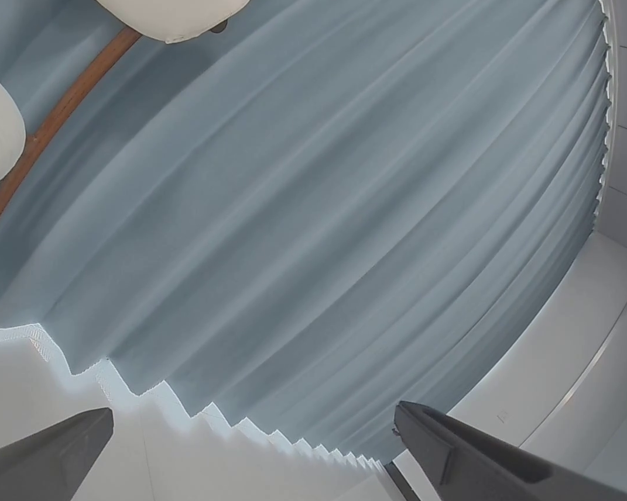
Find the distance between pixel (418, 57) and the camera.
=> 70.7 cm
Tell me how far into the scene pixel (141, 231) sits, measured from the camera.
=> 51.6 cm
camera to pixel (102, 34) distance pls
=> 30.8 cm
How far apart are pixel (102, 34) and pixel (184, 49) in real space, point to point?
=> 13.5 cm
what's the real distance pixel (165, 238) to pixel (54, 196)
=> 21.5 cm
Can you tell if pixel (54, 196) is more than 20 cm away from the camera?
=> Yes
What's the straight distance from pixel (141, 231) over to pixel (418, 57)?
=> 78.3 cm
